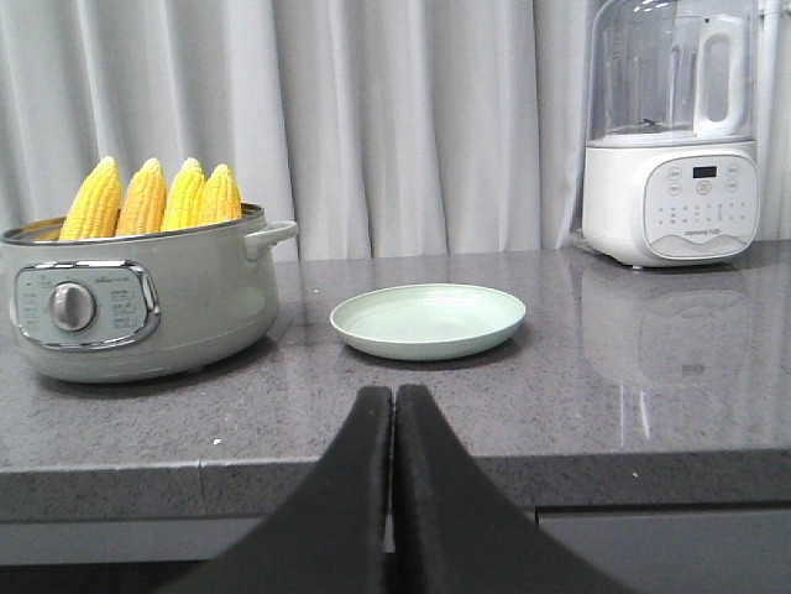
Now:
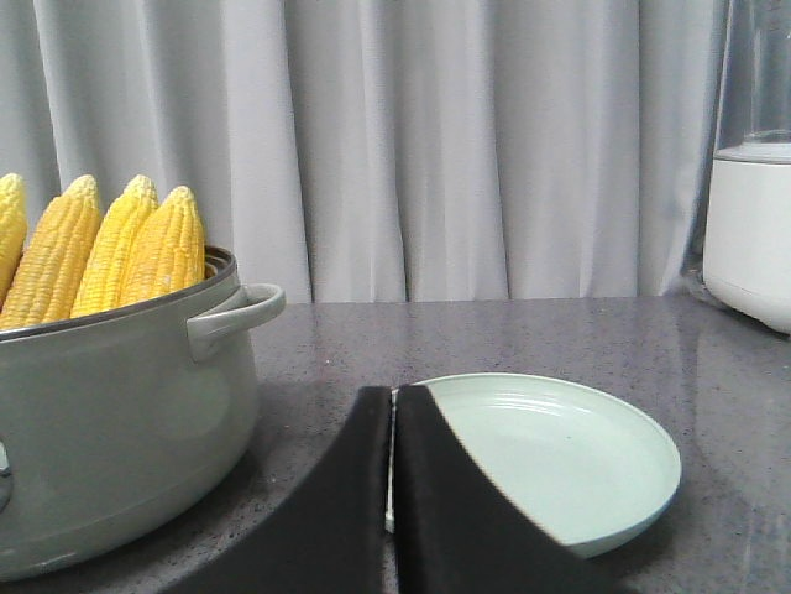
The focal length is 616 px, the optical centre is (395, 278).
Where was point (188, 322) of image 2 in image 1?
[244, 237]
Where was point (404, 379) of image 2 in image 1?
[370, 292]
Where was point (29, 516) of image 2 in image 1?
[167, 334]
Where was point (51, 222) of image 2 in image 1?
[138, 187]
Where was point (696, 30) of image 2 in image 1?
[575, 55]
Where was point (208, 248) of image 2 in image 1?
[242, 203]
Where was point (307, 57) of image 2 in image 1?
[293, 73]
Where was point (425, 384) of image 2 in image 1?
[383, 291]
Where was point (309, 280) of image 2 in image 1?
[296, 243]
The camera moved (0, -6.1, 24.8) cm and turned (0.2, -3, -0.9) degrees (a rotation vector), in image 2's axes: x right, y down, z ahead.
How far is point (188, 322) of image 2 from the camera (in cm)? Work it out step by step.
Match in image 1: (244, 237)
Lens distortion: small
With the camera's turn undone = (244, 237) rotated by (-0.2, 3, 0.9) degrees = (278, 238)
Disparity in x = 278 - 188 = 90 px
Pixels from centre = 278 - 395 = -117 px
Depth = (focal length * move right - pixels from centre * move ahead) / disparity = (616 * 0 - (-117) * 24.8) / 90 = (0 - (-2901.6)) / 90 = 2901.6 / 90 = 32.2 cm
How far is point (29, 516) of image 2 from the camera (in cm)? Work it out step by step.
Match in image 1: (167, 334)
Lens distortion: small
With the camera's turn undone = (167, 334) rotated by (-0.2, 3, 0.9) degrees = (202, 332)
Disparity in y = 332 - 516 = -184 px
Pixels from centre = 332 - 278 = 54 px
Depth = (focal length * move down - pixels from centre * move ahead) / disparity = (616 * (-6.1) - 54 * 24.8) / (-184) = (-3757.6 - 1339.2) / (-184) = -5096.8 / (-184) = 27.7 cm
